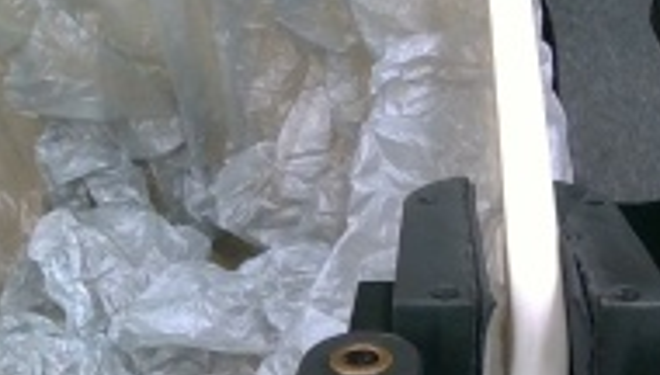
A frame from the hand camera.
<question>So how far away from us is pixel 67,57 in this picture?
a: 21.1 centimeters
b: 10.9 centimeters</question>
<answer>a</answer>
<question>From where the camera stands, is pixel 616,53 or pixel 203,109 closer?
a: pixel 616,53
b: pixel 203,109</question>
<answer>b</answer>
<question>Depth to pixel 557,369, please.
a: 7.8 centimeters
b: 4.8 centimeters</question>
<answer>a</answer>
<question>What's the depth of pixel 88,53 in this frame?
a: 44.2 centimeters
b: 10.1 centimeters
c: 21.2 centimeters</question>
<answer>c</answer>
